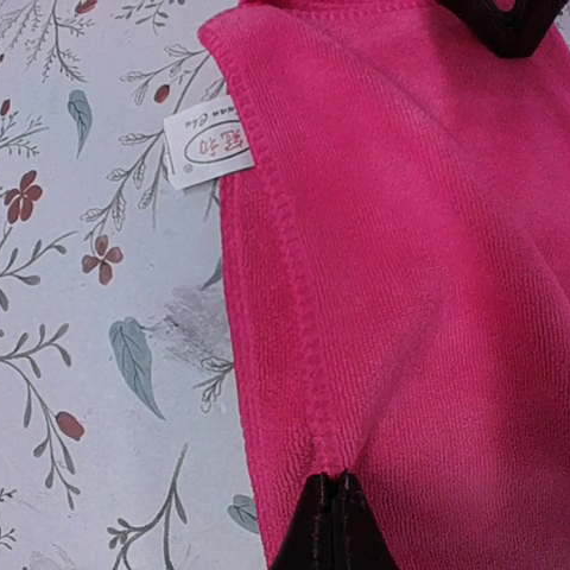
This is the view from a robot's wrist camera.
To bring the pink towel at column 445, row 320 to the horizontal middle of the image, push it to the left.
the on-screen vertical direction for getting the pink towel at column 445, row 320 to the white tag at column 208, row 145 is up
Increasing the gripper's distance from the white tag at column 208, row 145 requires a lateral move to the right.
